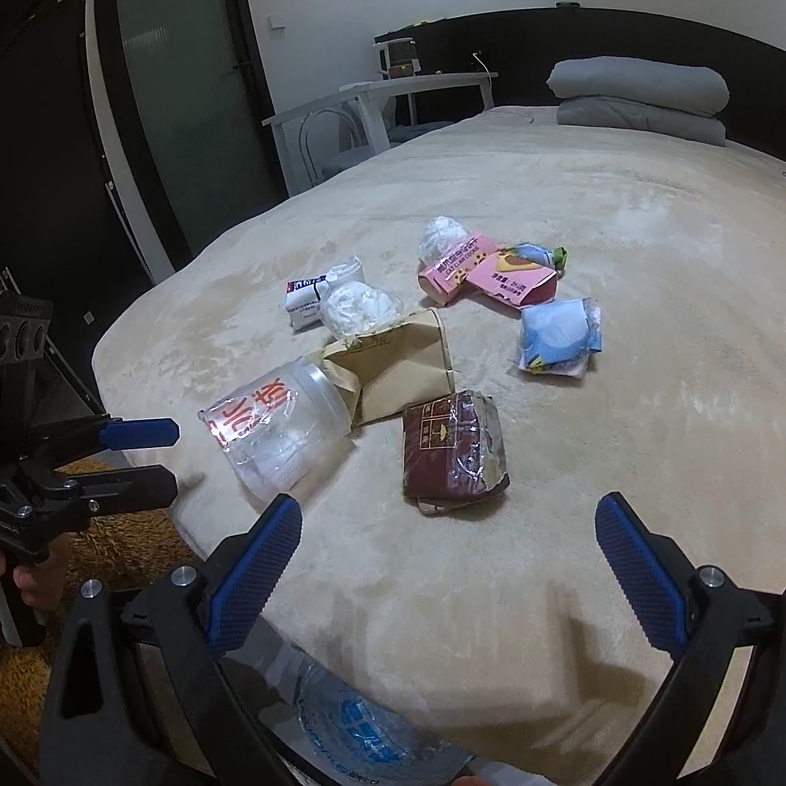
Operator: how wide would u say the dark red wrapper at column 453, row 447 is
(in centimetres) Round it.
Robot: 5
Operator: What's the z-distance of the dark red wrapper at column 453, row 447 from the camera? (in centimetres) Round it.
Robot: 19
